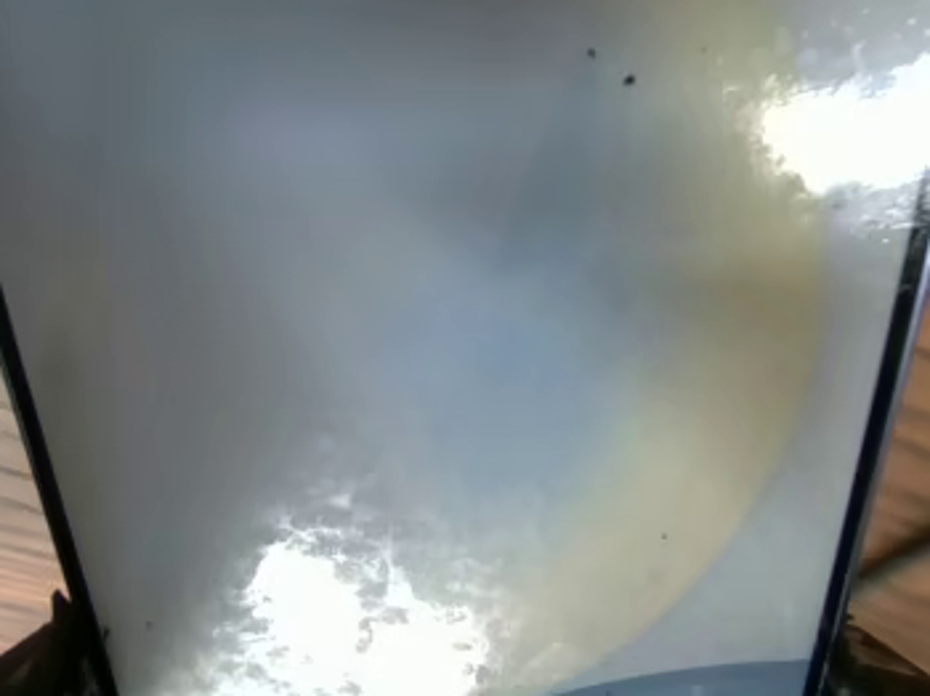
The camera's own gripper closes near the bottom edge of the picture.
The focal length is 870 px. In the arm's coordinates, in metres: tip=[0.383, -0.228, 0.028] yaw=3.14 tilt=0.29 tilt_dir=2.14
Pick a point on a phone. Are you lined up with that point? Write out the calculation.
Phone: at (453, 160)
Spot straight below the gripper: (461, 662)
Error right in the image ≈ 0.001 m
Error up in the image ≈ 0.056 m
Image right, in the arm's axes = (cos(yaw), sin(yaw)) = (cos(3.14), sin(3.14)) = (-1.000, 0.002)
Image up, in the arm's axes = (-sin(yaw), cos(yaw)) = (-0.002, -1.000)
Move = error right × image right + error up × image up = 0.001 × (-1.000, 0.002) + 0.056 × (-0.002, -1.000) = (-0.001, -0.056) m
Goal = tip + move = (0.383, -0.228) + (-0.001, -0.056) = (0.382, -0.284) m
Distance to move = √((-0.001)² + (-0.056)²) = 0.056 m
Lined up (within 0.02 m)? 0.056 ≥ 0.02, so no
